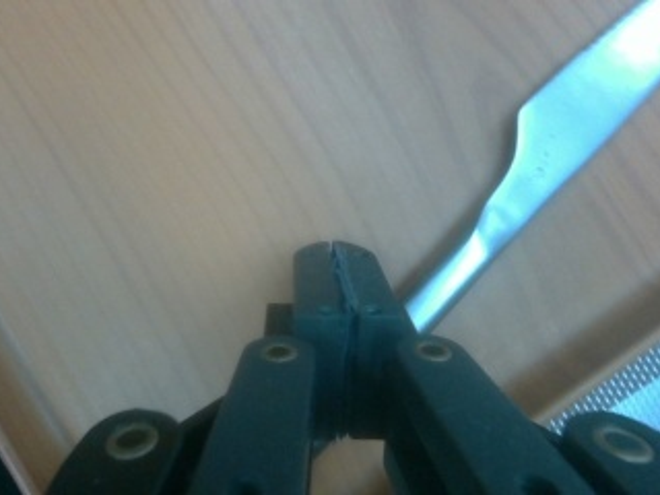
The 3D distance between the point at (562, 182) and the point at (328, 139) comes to 6.3 cm.
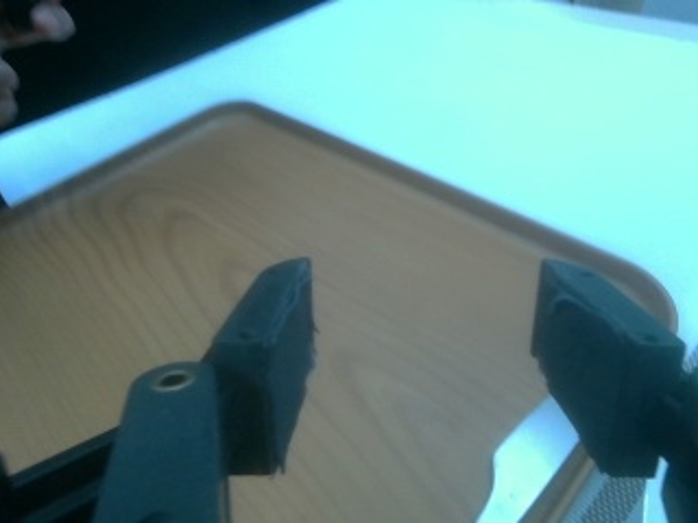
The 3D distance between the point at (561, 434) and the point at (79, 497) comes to 16.8 cm.
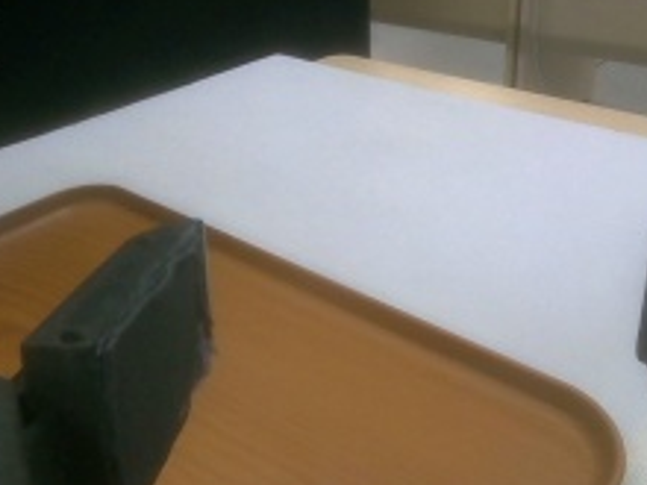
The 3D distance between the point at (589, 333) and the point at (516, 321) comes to 3.5 cm.
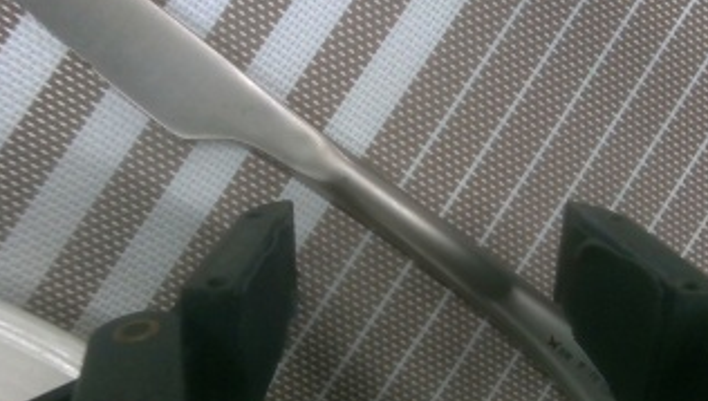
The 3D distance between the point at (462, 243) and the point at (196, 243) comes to 6.7 cm.
